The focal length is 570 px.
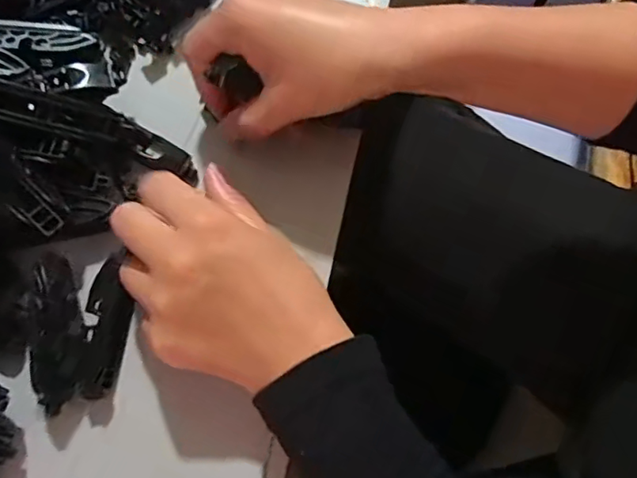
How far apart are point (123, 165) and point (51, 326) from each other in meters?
0.096

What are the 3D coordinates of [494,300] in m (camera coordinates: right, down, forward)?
(0.140, 0.049, 0.455)

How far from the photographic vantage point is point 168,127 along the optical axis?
13.15 inches

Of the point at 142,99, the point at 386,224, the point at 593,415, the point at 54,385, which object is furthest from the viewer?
the point at 386,224

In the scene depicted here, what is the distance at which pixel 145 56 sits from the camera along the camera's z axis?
0.341 meters

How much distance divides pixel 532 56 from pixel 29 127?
24.9 cm

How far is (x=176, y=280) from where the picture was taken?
10.00 inches

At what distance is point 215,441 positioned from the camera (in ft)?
0.990

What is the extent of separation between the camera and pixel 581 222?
41.9 centimetres

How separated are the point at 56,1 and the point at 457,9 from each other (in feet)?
0.762

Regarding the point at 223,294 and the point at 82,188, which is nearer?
the point at 223,294

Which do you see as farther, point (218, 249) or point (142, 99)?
point (142, 99)

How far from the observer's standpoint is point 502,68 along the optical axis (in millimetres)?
264

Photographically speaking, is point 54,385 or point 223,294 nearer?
point 223,294

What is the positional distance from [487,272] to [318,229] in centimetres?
17.9

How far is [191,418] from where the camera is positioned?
1.000 ft

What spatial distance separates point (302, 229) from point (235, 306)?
98 mm

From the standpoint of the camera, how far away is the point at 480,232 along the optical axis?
458 millimetres

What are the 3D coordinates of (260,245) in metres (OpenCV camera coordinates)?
(-0.027, 0.003, 0.269)

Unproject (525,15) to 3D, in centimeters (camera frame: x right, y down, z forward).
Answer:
(9.7, -10.5, 26.6)

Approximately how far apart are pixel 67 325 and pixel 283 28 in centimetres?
18.6

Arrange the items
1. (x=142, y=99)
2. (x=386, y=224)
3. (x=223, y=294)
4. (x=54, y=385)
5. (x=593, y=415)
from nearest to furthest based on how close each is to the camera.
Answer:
(x=223, y=294), (x=54, y=385), (x=142, y=99), (x=593, y=415), (x=386, y=224)

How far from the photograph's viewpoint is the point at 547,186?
44.3cm
